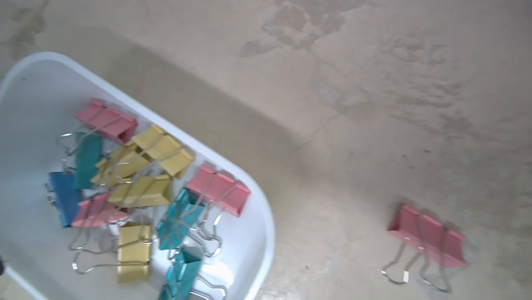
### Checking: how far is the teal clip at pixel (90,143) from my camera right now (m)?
About 0.227 meters

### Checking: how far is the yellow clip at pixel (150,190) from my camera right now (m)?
About 0.215 meters

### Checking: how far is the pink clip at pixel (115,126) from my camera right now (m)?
About 0.223 meters

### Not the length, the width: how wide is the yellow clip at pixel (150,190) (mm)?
About 26 millimeters

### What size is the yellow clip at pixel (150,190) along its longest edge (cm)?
About 5.6 centimeters

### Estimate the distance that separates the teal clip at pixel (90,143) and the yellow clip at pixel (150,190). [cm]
About 7.8 centimeters

